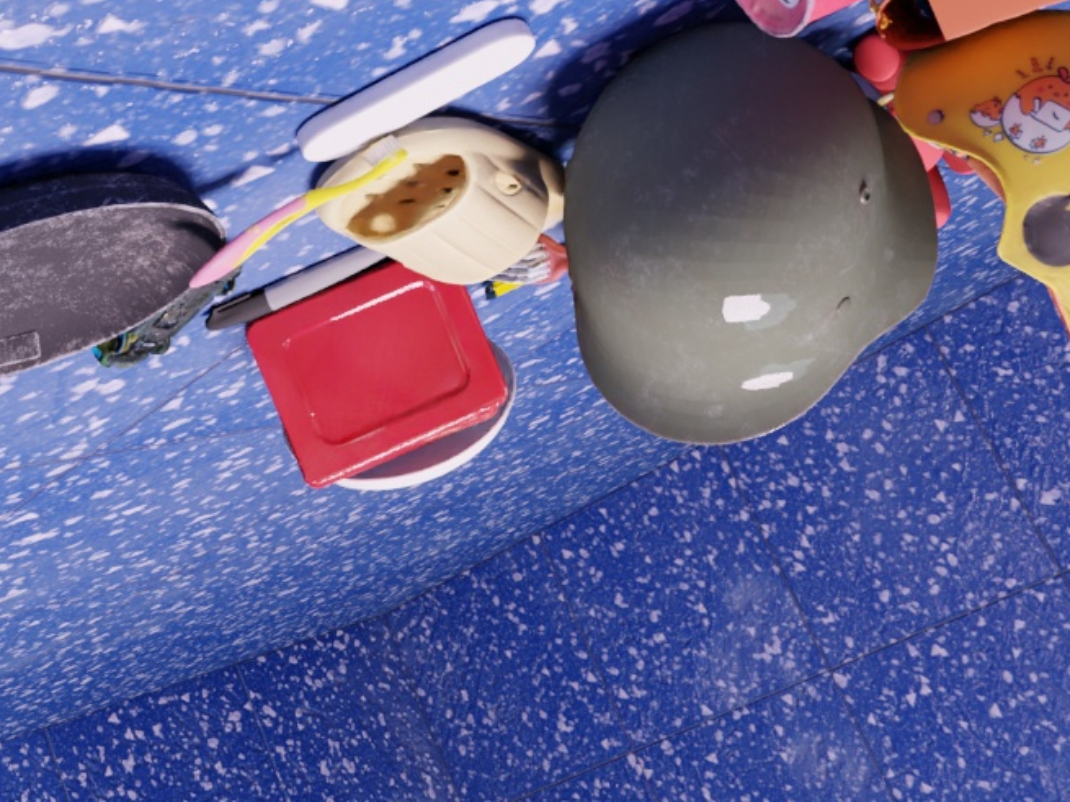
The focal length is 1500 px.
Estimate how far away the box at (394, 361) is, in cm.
104.6
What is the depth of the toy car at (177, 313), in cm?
89.1
